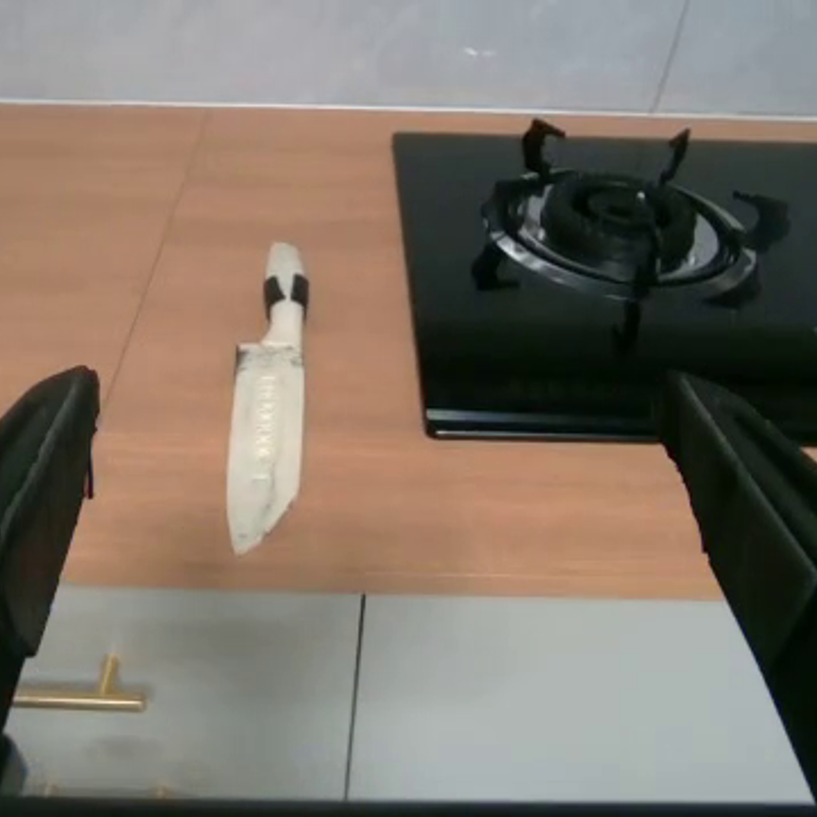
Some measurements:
**Question:** What would you say the width of the knife is?
a) 2.3cm
b) 4.4cm
c) 1.2cm
**Answer:** b

